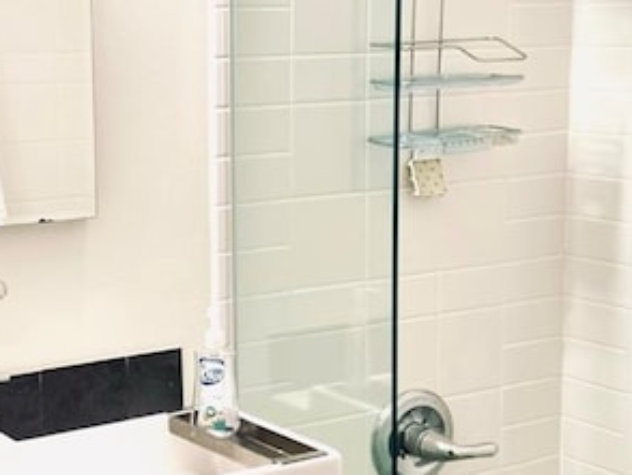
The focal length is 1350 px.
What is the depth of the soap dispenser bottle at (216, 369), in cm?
206.2
